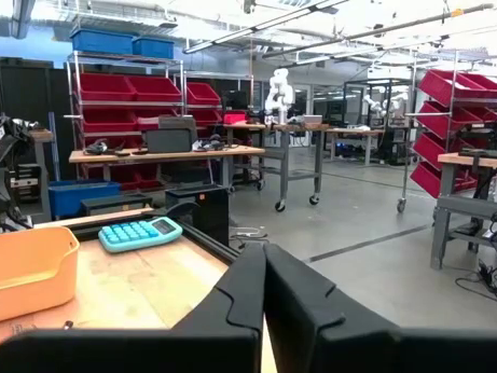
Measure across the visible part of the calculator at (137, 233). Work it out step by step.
True span ≈ 15.9 cm
Opposite edges: (100, 241), (180, 226)
Apparent span = √((180 - 100)² + (241 - 226)²) = 81 px
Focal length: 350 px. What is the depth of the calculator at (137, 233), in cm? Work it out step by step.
Depth = focal length · true span / apparent span = 350 · 15.9 / 81 = 68.7 cm
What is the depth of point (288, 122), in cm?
383.7
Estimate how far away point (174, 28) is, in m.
5.047
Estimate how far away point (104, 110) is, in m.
3.603
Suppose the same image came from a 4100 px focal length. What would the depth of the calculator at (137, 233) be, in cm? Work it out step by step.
Depth = focal length · true span / apparent span = 4100 · 15.9 / 81 = 804.8 cm
